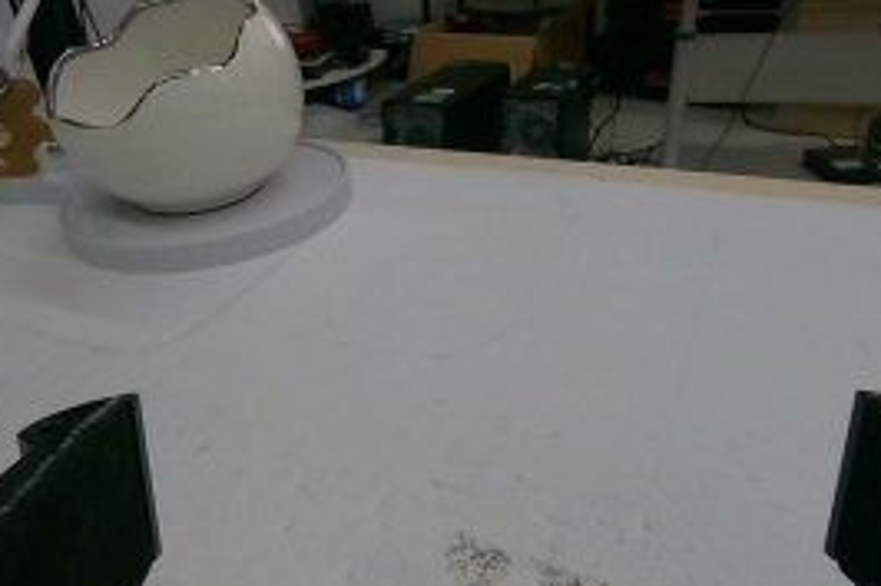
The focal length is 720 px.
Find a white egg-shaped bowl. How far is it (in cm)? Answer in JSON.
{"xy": [173, 97], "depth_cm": 33.1}
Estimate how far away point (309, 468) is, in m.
0.243
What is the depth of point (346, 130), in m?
2.598
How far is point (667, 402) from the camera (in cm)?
25.7
